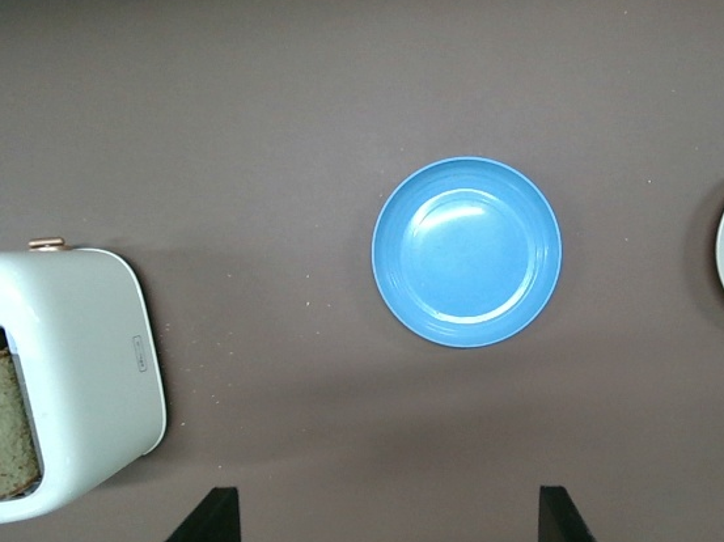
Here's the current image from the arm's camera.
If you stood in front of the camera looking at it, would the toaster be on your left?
no
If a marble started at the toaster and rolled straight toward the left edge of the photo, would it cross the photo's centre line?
no
